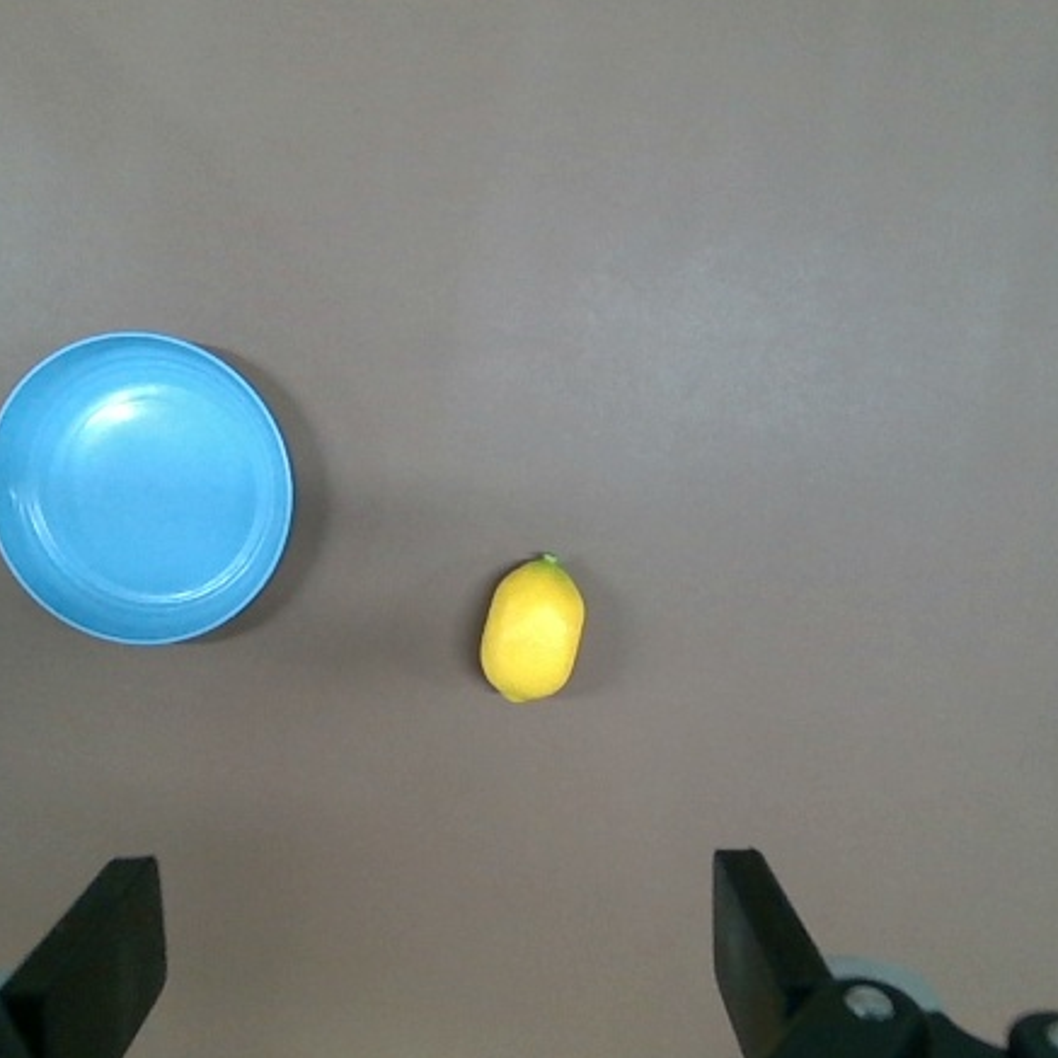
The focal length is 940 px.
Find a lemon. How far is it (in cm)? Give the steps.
Pixel: (531, 640)
Edge pixels: (515, 701), (552, 556)
Span in pixels = sqrt((552 - 515)^2 + (701 - 556)^2) = 150 px
Physical span: about 9.2 cm
Depth = focal length * physical span / span in pixels = 940 * 9.2 / 150 = 57.7 cm
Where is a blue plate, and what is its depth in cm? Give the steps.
Pixel: (139, 470)
Edge pixels: (138, 332), (138, 642)
Span in pixels = 642 - 332 = 310 px
Physical span: about 20.2 cm
Depth = focal length * physical span / span in pixels = 940 * 20.2 / 310 = 61.3 cm
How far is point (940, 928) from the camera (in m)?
0.635
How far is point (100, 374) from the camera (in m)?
0.604
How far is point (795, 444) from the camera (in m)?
0.597
